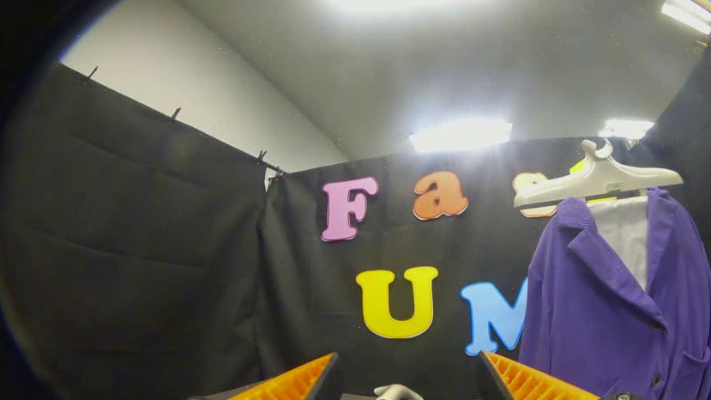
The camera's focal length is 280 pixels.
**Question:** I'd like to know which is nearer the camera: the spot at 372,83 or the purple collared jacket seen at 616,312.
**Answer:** The purple collared jacket seen at 616,312 is closer.

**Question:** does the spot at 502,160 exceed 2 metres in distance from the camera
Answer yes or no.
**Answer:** no

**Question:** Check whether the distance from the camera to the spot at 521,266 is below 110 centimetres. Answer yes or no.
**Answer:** yes

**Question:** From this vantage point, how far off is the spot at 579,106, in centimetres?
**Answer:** About 211.0 centimetres from the camera.

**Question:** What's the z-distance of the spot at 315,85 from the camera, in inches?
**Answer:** It's 91.6 inches away.

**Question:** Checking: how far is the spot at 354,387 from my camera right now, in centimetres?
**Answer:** Somewhere near 88.0 centimetres.

